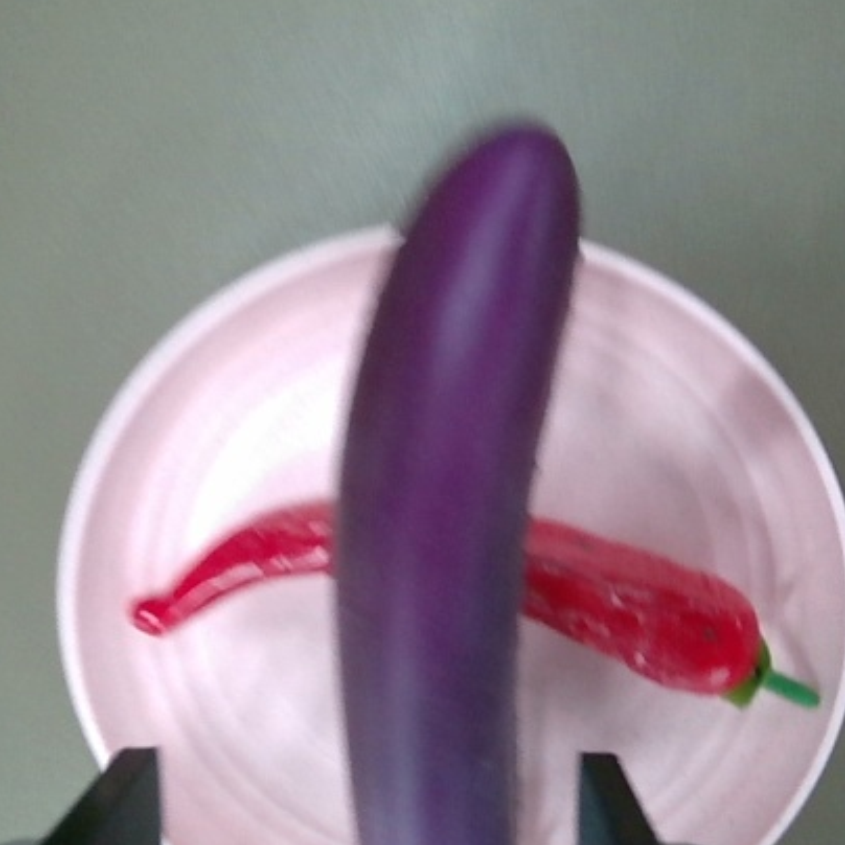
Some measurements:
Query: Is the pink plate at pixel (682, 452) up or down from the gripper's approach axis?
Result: up
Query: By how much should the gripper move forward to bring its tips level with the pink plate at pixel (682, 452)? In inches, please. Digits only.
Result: 1.9
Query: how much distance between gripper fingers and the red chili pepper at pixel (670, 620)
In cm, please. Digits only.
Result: 7.7
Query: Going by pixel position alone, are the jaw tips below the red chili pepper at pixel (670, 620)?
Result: yes
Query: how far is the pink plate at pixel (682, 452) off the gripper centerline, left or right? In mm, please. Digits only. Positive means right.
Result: 76
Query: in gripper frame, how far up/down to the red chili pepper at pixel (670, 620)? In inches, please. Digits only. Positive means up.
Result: 1.0
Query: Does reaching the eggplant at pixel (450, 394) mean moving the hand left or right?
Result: right
